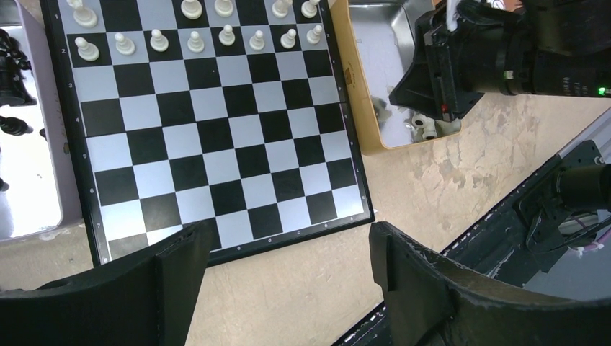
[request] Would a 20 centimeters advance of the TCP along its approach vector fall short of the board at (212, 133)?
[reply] No
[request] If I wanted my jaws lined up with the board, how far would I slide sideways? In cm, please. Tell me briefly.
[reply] It comes to 8.9 centimeters left.
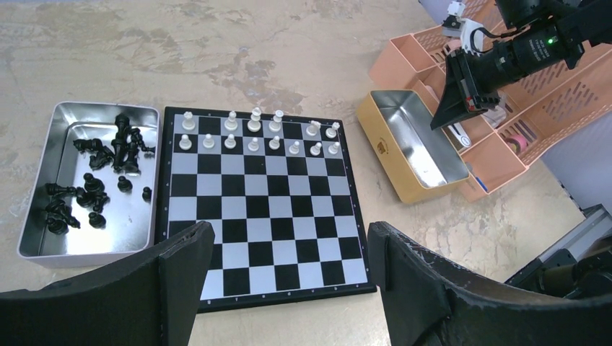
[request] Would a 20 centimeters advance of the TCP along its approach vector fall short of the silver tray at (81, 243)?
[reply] No
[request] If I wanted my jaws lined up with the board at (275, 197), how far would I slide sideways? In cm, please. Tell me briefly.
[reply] It comes to 4.1 centimeters left.
